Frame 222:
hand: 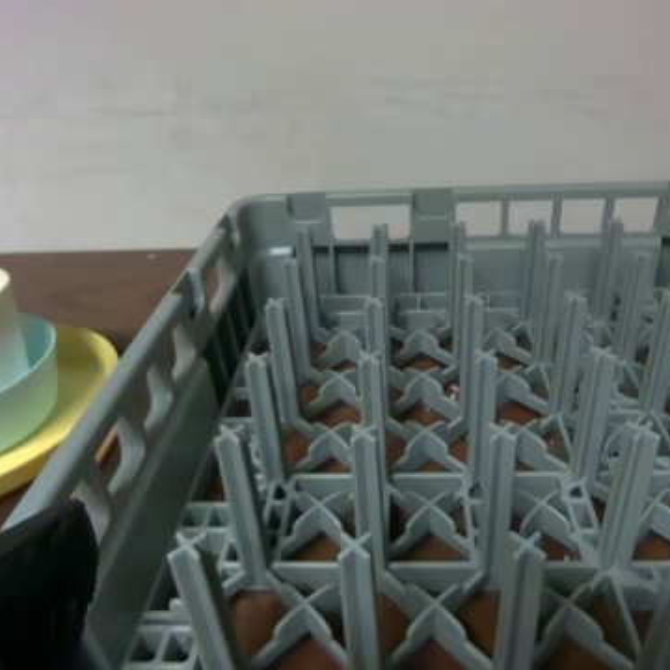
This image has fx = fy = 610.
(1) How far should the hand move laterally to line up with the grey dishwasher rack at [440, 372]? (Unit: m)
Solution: 0.038 m to the right
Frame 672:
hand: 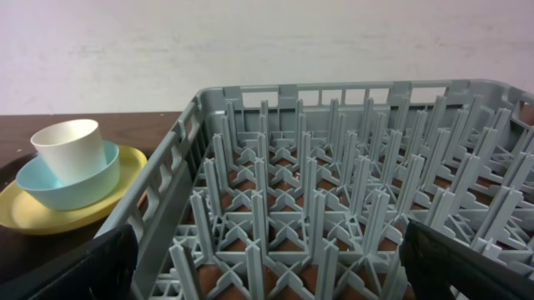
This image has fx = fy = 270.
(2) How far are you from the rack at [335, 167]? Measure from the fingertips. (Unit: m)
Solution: 0.317 m
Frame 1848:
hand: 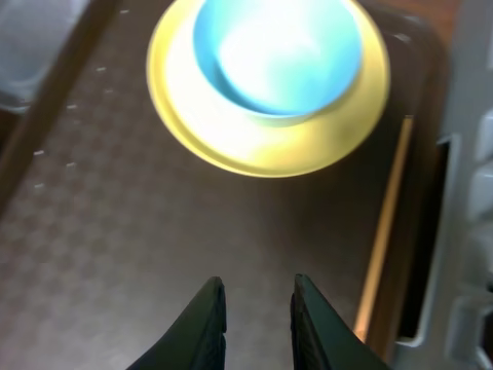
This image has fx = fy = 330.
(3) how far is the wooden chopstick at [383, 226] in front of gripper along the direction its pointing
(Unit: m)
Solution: 0.144 m
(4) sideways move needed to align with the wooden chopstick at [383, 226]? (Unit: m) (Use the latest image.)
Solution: 0.099 m to the right
